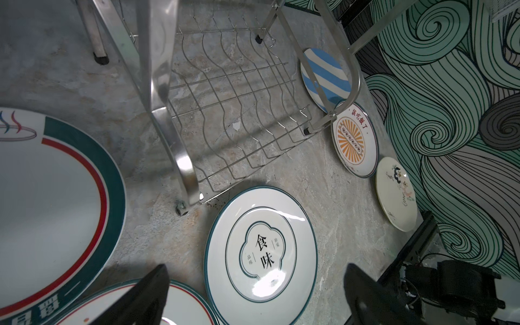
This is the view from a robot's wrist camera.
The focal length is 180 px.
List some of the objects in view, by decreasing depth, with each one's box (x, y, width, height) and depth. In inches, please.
white plate: [376, 157, 41, 75], 21.1 in
blue striped plate: [300, 48, 51, 64], 20.9 in
white plate: [331, 103, 48, 75], 19.7 in
metal dish rack: [77, 0, 339, 214], 13.0 in
white plate: [204, 186, 113, 139], 11.6 in
white plate: [54, 280, 164, 45], 9.0 in

